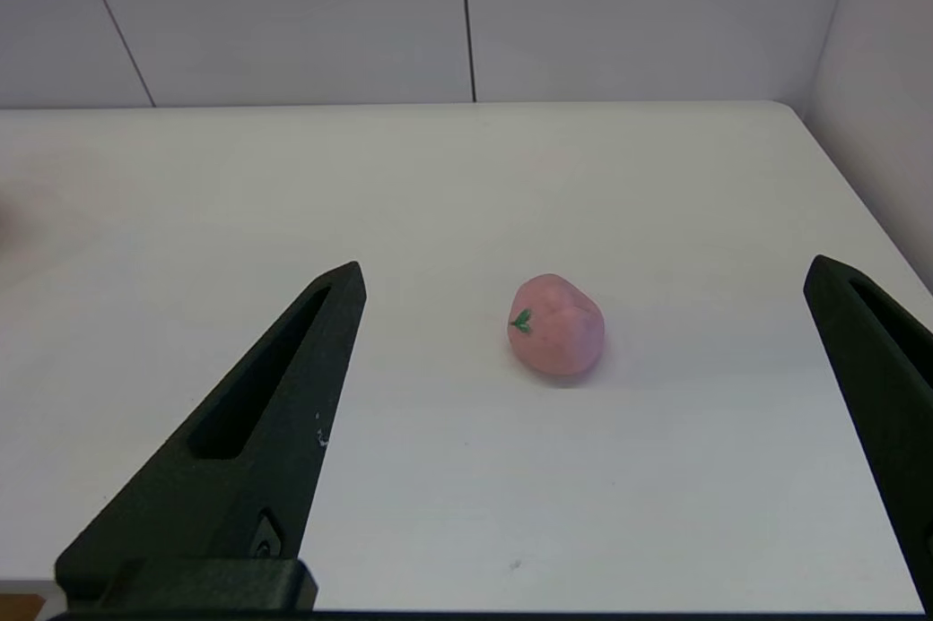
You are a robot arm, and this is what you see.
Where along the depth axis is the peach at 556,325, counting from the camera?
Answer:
30.8 centimetres
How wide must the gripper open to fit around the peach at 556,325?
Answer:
5.6 centimetres
